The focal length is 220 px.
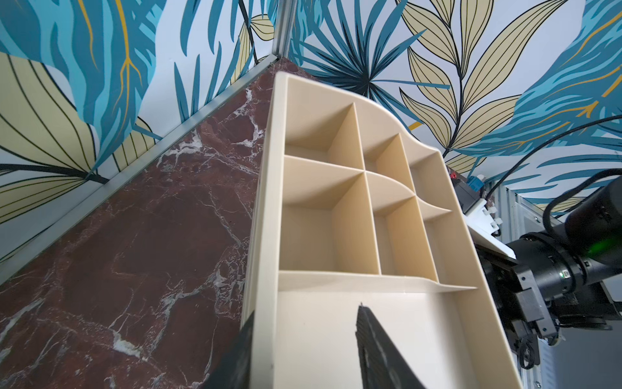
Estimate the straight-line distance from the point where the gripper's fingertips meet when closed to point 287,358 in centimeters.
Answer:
5.3

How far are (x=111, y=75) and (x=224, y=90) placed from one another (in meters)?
0.253

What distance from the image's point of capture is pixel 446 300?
0.186 meters

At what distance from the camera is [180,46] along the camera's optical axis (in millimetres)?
363

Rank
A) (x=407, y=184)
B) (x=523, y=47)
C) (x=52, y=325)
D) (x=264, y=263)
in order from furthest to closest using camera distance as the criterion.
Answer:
(x=523, y=47), (x=52, y=325), (x=407, y=184), (x=264, y=263)

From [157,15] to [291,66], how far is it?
35.1 centimetres

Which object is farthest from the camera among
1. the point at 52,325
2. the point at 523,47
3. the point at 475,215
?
the point at 523,47

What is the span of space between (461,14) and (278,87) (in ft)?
1.658

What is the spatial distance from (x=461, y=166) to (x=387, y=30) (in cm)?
42.0

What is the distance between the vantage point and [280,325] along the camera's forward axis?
5.21 inches

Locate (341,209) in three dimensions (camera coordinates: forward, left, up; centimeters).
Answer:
(17.5, -2.5, -1.2)

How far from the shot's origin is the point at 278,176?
109mm

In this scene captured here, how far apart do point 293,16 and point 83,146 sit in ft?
1.771

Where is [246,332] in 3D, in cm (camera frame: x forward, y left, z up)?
(7.7, 2.2, -4.6)

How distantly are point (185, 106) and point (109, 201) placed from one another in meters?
0.212

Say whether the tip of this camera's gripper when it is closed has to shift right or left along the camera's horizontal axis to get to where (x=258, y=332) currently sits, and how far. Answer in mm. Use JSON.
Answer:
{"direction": "left", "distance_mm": 19}

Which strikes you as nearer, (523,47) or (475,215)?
(475,215)

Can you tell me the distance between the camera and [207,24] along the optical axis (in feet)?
1.279

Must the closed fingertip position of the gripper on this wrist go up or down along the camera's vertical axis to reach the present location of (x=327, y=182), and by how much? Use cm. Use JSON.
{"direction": "up", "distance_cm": 5.8}

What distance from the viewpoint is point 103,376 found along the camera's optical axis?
252 mm

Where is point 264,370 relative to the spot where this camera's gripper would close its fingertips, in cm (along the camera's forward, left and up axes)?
(-2.2, 1.5, -0.5)

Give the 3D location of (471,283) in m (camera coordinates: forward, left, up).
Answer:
(0.181, -0.133, -0.070)

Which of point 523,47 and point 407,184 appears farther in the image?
point 523,47

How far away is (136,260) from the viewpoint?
310 millimetres

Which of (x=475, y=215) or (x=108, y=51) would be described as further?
(x=108, y=51)

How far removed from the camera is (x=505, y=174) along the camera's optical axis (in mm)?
560

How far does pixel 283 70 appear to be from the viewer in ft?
1.929
